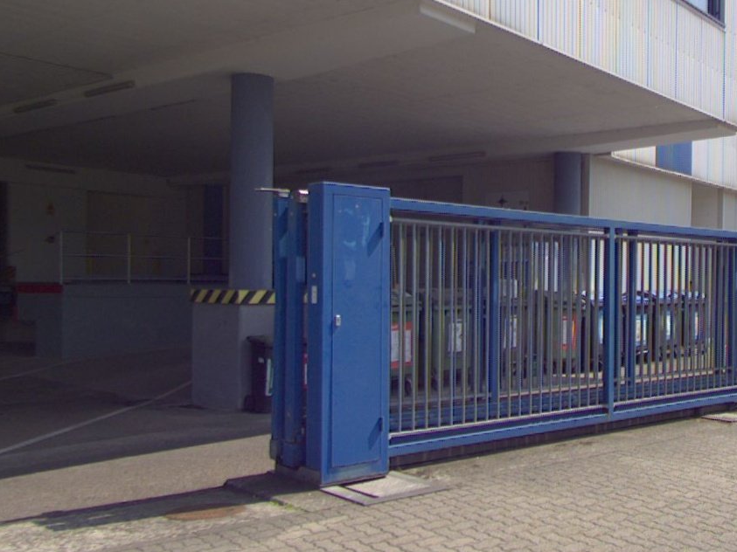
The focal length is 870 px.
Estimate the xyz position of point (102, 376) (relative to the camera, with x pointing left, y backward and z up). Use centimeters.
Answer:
(434, -1508, -160)

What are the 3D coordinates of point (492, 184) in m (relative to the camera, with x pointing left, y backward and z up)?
(-2.81, -19.21, 1.96)

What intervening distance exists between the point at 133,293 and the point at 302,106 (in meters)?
5.85

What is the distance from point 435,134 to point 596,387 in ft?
32.4

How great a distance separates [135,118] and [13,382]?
514cm

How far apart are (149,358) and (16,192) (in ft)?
28.9

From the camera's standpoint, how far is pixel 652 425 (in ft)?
28.1

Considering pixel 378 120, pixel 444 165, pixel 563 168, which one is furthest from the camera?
pixel 444 165

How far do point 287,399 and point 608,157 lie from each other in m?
13.3

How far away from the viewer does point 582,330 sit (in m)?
7.94

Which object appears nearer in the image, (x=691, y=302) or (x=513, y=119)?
(x=691, y=302)

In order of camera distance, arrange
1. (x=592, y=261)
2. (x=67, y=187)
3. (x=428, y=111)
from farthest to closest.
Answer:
(x=67, y=187), (x=428, y=111), (x=592, y=261)

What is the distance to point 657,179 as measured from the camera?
19.6 metres

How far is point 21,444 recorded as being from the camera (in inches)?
347

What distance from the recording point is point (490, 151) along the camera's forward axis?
18.3 m

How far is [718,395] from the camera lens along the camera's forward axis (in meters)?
9.27

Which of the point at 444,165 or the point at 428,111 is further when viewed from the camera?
the point at 444,165

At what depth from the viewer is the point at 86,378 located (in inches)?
580

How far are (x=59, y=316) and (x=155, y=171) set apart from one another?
27.3 ft

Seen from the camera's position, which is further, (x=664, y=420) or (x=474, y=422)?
(x=664, y=420)

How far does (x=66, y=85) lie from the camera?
14118 mm

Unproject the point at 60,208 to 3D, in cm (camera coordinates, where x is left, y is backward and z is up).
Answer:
(811, -2449, 174)

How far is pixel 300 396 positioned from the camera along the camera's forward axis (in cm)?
637
